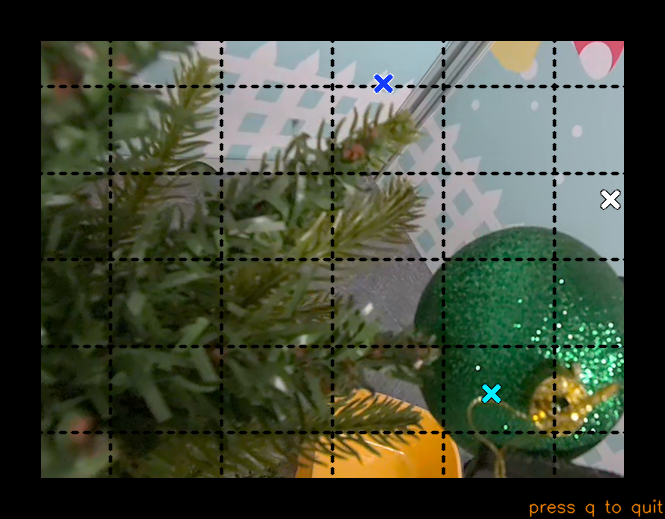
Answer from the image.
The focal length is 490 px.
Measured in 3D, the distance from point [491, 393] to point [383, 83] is 66.0cm.
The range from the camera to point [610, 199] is 60.0cm.
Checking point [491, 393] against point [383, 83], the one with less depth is point [491, 393].
